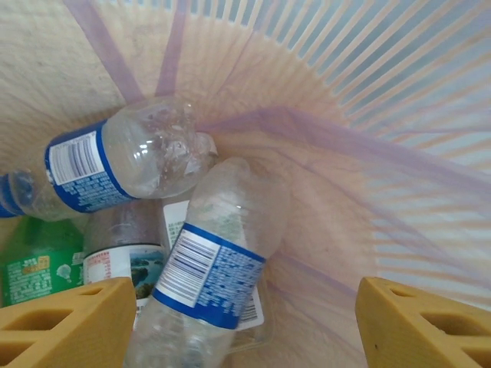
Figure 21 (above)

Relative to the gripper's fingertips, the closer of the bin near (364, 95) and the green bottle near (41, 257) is the bin.
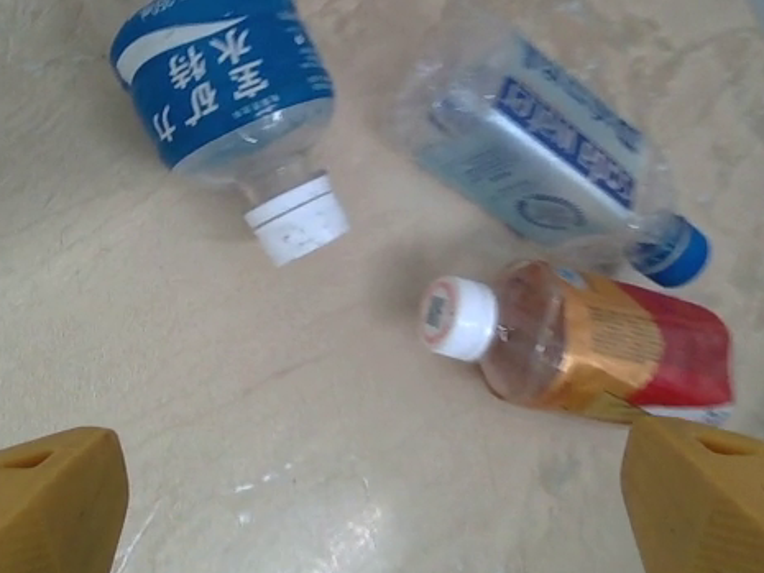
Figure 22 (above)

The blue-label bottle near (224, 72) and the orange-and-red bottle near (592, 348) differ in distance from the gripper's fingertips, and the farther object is the orange-and-red bottle.
